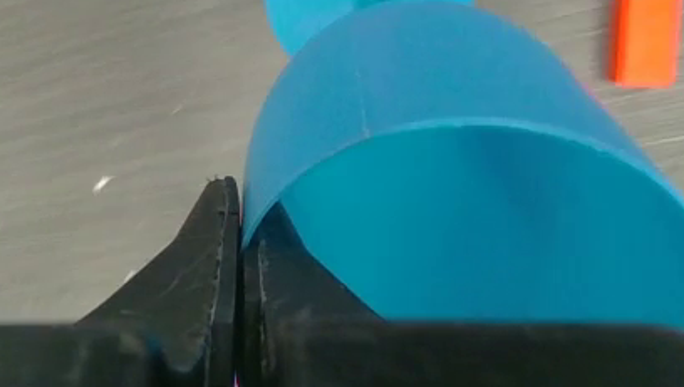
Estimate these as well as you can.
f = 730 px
In the depth comparison of point (91, 211) and point (468, 302), the closer one is point (468, 302).
A straight line from point (91, 211) to point (218, 61) would be 12.9 cm long.
The z-distance from the camera to point (565, 382) is 3.5 cm.
Point (175, 185) sits 44.8 cm from the camera.
Looking through the camera, point (218, 61) is about 43.0 cm away.
A straight line from point (175, 185) to point (565, 382) would be 42.8 cm long.
The z-distance from the camera to point (679, 151) is 42.9 cm.
